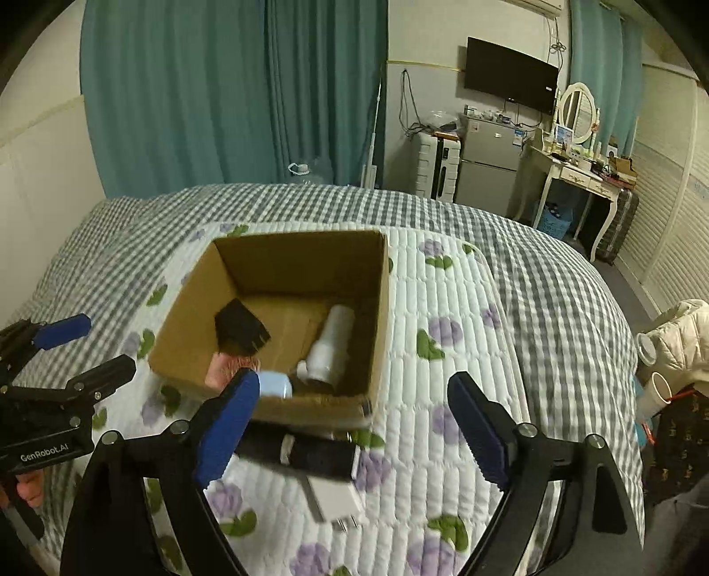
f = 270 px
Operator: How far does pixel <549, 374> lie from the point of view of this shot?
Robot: It's roughly 24.6 centimetres from the lens.
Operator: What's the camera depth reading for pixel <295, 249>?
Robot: 32.1 centimetres or so.
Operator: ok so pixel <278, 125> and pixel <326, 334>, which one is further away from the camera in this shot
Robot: Pixel <278, 125>.
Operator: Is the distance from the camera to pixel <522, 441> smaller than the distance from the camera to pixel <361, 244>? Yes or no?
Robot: yes
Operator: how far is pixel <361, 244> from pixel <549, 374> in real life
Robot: About 26.8 centimetres, straight-line.
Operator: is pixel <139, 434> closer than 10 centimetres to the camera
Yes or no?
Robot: no
